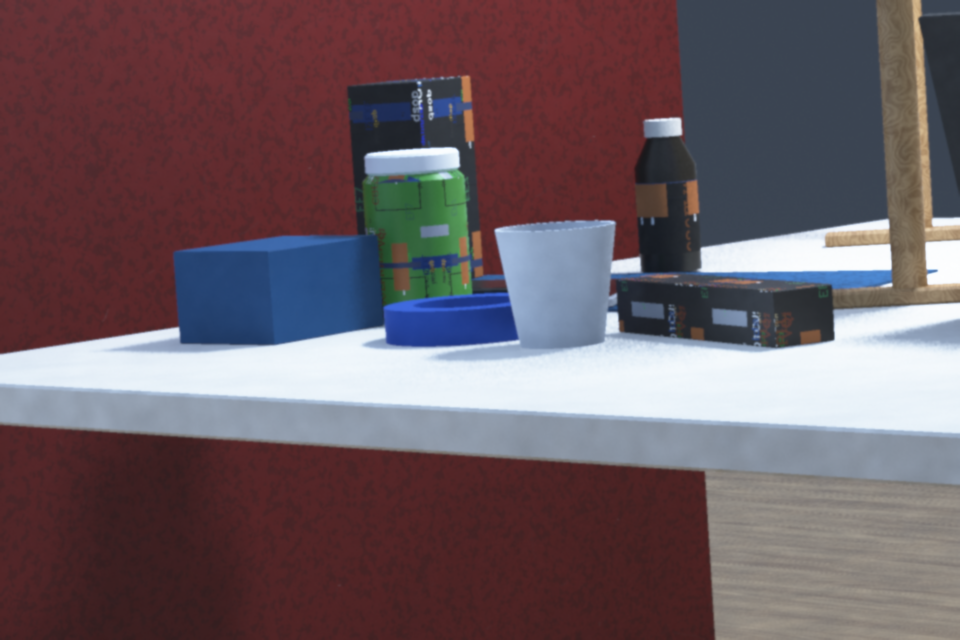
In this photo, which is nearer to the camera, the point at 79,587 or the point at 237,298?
the point at 237,298

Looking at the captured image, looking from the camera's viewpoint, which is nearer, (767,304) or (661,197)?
(767,304)

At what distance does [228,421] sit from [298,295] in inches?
12.45

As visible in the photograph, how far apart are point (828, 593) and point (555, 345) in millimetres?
2894

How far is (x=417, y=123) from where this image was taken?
261.1 centimetres

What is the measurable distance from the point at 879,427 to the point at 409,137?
3.359 feet

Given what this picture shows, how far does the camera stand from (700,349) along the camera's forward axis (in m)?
2.064

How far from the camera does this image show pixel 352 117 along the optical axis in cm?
263.6

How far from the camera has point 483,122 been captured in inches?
121.01

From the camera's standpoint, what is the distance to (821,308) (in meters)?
2.055

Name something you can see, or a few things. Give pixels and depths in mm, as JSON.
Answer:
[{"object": "box", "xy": [726, 309], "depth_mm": 2085}, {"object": "jar", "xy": [418, 223], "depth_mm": 2345}]

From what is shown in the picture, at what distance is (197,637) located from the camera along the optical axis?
9.288 ft

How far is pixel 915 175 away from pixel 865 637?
2.429 meters

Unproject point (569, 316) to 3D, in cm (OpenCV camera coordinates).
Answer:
(5.8, -0.2, 212.2)

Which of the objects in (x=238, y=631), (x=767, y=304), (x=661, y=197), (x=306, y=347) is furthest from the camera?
(x=238, y=631)

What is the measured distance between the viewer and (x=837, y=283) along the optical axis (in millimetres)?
2430

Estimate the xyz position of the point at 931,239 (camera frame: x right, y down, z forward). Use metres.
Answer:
(0.386, -0.069, 2.783)

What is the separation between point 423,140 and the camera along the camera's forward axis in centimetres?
261.5
